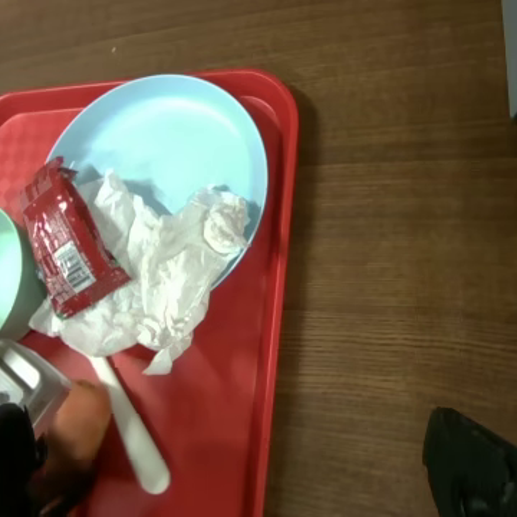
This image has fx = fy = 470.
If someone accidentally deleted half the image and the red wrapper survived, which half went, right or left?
Right
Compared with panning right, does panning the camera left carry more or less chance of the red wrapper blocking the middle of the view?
More
